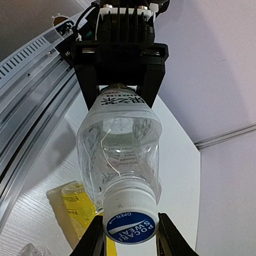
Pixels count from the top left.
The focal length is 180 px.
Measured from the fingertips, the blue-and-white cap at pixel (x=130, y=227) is 1.5 cm away.
